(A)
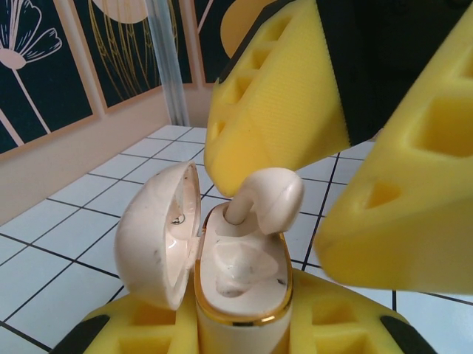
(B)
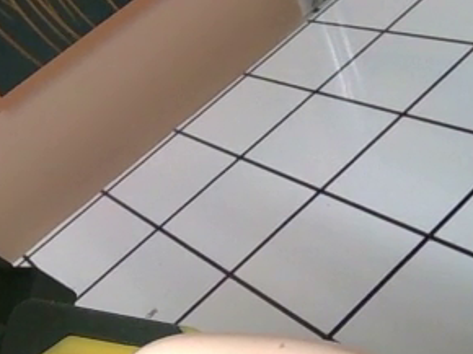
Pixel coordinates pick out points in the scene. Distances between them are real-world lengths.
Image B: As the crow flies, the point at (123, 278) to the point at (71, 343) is 0.406 meters.
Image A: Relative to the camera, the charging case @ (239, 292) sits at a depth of 0.061 meters.
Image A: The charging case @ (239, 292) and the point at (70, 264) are 0.421 meters apart.
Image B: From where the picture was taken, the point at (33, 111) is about 0.647 meters away.
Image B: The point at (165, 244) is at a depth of 0.538 meters.
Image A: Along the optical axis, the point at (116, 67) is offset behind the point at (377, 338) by 0.618 meters.
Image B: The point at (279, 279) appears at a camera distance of 0.464 meters.
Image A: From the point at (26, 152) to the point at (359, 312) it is 0.611 meters.
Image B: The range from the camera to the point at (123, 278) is 0.524 meters.
